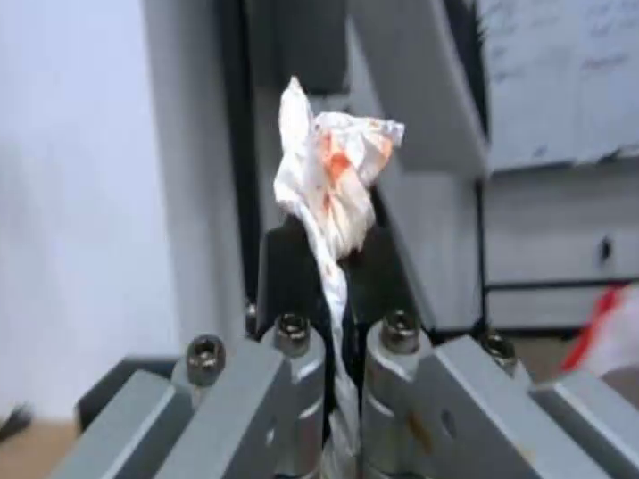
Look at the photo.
the point at x=559, y=118 or the point at x=160, y=113 nearer camera: point at x=160, y=113
the point at x=514, y=299 z distance from camera (metres): 2.75
which nearer the point at x=541, y=334 or the point at x=468, y=119: point at x=468, y=119
the point at x=587, y=144 depth (metres): 2.44
camera depth of the point at x=519, y=197 (metres): 2.66
